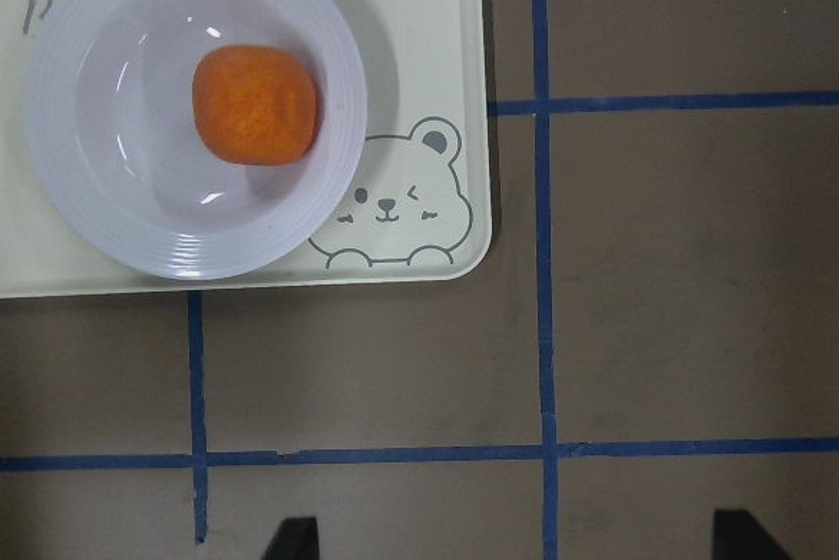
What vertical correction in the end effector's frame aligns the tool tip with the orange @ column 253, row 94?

Up by 5.7in.

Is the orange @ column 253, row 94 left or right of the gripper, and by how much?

Left by 5.3in.

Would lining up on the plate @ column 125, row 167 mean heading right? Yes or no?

No.

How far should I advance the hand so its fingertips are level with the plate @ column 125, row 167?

Approximately 12.3in.

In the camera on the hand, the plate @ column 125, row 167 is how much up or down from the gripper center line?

Up by 4.2in.

